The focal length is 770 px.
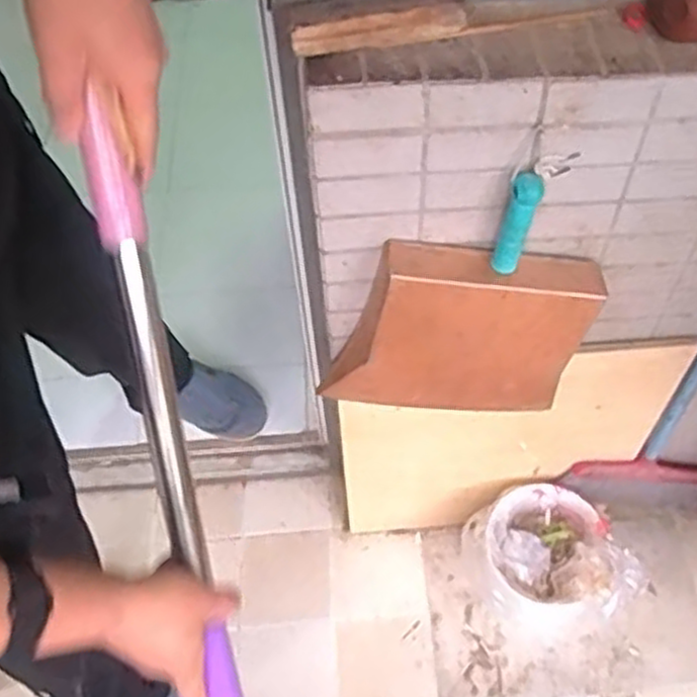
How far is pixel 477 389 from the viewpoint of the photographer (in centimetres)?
90.2

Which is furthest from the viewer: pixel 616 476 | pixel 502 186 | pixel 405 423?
pixel 616 476

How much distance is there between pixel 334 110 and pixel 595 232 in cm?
29.9

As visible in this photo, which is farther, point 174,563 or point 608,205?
point 608,205

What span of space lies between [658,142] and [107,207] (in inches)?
18.30

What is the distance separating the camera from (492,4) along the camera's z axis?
626 millimetres

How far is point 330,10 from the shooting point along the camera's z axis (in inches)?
23.37

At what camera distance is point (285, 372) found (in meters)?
1.481

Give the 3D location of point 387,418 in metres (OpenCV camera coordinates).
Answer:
(0.054, 0.086, 0.982)

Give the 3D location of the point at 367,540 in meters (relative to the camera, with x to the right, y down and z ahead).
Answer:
(0.038, 0.316, 1.306)

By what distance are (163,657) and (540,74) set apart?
519mm

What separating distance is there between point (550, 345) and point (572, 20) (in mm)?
336

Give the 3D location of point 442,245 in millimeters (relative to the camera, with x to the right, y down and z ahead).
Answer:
(95, -103, 745)

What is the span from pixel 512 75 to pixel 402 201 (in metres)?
0.157

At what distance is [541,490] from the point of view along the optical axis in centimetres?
116.5

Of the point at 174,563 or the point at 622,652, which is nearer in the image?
the point at 174,563

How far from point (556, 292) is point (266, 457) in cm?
78.4

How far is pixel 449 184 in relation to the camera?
27.20 inches

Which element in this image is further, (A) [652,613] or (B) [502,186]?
(A) [652,613]

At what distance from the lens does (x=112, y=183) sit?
47.7 centimetres

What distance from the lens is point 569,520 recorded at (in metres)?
1.154

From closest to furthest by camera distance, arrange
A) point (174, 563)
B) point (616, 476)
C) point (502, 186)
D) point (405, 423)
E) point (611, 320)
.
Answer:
1. point (174, 563)
2. point (502, 186)
3. point (611, 320)
4. point (405, 423)
5. point (616, 476)

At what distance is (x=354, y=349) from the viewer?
84.9 cm
